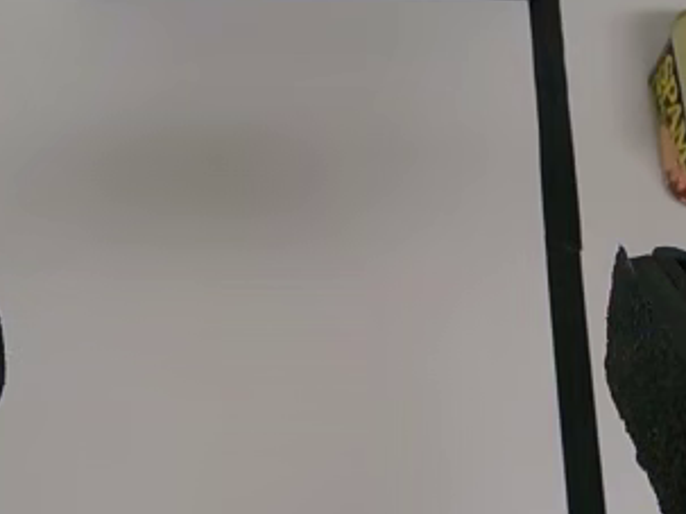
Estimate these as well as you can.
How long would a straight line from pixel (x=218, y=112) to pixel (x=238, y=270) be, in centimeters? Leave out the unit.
10
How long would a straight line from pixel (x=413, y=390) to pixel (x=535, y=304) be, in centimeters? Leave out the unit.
8
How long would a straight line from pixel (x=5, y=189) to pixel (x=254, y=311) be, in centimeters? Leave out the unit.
16
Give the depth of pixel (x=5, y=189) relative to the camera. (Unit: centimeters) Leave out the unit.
49
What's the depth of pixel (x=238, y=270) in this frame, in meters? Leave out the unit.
0.47
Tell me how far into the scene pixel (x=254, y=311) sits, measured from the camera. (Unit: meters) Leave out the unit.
0.46
